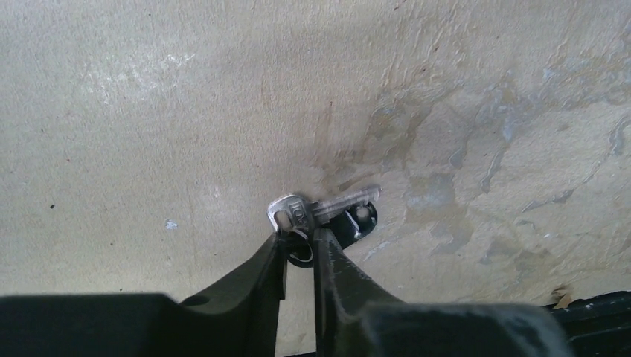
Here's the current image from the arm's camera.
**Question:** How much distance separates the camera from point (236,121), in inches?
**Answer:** 5.2

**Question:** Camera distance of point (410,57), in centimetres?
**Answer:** 12.8

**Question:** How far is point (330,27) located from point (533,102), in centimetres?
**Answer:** 9.5

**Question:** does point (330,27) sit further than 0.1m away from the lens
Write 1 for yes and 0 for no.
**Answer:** 1

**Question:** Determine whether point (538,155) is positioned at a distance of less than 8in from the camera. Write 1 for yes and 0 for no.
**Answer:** 1

